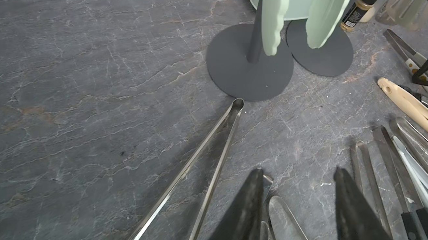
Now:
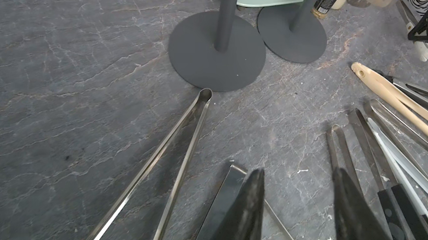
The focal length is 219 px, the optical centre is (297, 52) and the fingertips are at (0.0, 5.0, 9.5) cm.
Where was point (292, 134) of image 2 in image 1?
[316, 146]
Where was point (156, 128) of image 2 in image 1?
[194, 132]
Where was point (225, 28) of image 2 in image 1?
[258, 42]
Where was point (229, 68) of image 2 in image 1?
[259, 79]
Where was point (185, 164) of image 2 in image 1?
[219, 168]
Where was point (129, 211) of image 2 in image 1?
[170, 206]
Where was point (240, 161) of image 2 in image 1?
[267, 169]
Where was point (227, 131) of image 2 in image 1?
[256, 139]
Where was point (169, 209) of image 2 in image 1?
[204, 208]
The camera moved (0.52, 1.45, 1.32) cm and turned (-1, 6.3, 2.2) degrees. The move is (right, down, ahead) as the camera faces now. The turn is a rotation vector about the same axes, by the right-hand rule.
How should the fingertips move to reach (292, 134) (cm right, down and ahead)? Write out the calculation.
Match in image 1: (316, 146)
Lens distortion: small
Corrected for the turn = (316, 146) rotated by (1, -6.3, -2.2) degrees = (295, 141)
Shift in y = 141 − 134 = 7 px, too small to triangulate
Estimated depth ≈ 30.8 cm
Right of the camera ≈ -0.6 cm
Down from the camera ≈ 10.8 cm
From the fingertips = (right, down, depth) − fingertips = (-0.6, 10.8, 30.8) − (0.0, 5.0, 9.5) = (-0.6, 5.8, 21.3) cm
Between the fingers? no
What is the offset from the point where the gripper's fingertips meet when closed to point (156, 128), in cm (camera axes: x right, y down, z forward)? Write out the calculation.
Match in image 1: (194, 132)
Lens distortion: small
Corrected for the turn = (194, 132) rotated by (1, -6.3, -2.2) degrees = (167, 137)
Shift in x = 167 − 156 = 11 px
Pixels from centre = 167 − 297 = -130 px
Depth = (focal length × move right − pixels from centre × move ahead) / shift = (219 × 0.52 − (-130) × 1.32) / 11 = (113.88 − (-171.6)) / 11 = 285.48 / 11 = 26.0 cm
Right of the camera ≈ -16.7 cm
Down from the camera ≈ 8.4 cm
From the fingertips = (right, down, depth) − fingertips = (-16.7, 8.4, 26.0) − (0.0, 5.0, 9.5) = (-16.7, 3.4, 16.5) cm
Between the fingers? no
